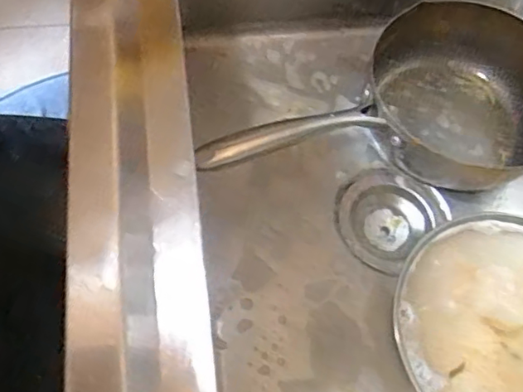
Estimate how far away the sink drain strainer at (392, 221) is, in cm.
58.7
